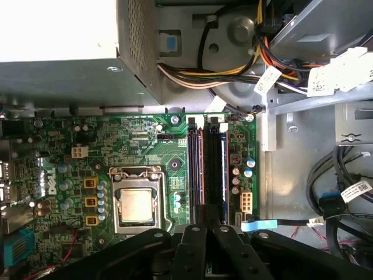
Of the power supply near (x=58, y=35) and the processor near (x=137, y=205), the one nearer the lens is the power supply.
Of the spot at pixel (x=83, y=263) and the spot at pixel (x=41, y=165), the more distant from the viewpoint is the spot at pixel (x=41, y=165).
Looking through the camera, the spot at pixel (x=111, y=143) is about 8.8 inches away.
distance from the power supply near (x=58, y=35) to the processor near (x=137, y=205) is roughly 6.8 inches
